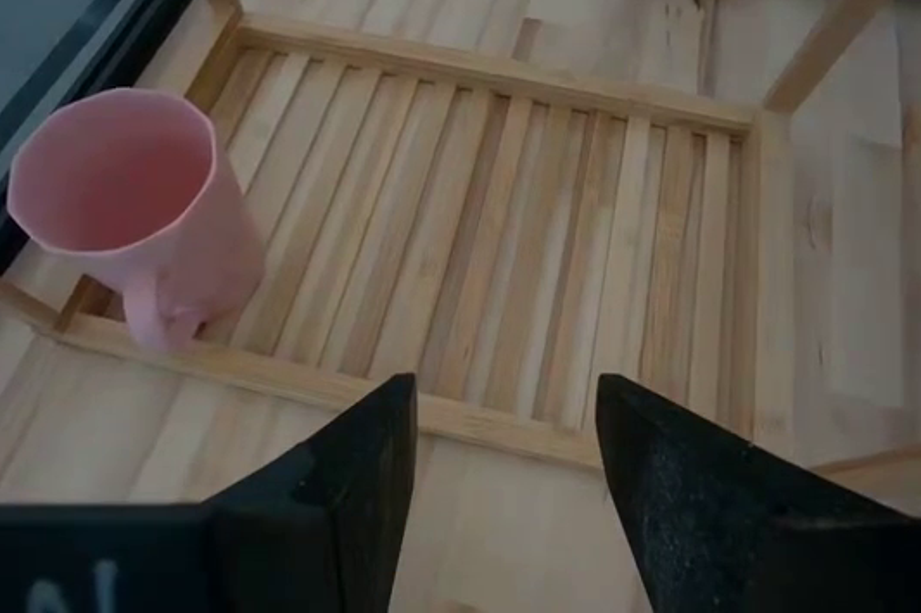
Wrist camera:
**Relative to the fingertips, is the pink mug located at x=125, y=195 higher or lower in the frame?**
The pink mug located at x=125, y=195 is higher in the frame.

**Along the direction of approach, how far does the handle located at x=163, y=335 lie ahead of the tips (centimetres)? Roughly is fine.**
13cm ahead.

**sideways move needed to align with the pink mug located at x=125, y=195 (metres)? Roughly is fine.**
I'd say 0.18m left.

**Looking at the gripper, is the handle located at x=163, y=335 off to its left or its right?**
Pretty sure it's left.

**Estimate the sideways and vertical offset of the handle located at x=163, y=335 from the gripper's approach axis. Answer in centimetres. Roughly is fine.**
It's 14cm left and 4cm down.

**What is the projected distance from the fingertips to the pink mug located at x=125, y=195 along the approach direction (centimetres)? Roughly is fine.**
Looks like 19cm.

